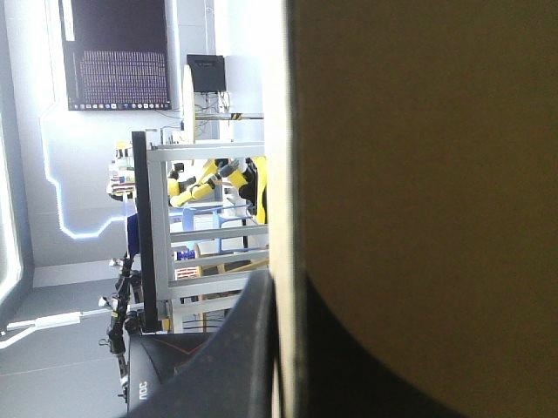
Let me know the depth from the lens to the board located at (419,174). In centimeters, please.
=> 8.9 cm or so.
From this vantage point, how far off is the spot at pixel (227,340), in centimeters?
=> About 8.1 cm from the camera.
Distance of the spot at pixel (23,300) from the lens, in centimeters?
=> Around 474.1 cm.
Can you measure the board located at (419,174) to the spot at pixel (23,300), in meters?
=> Just about 5.550 m.
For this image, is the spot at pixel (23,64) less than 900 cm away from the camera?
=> yep
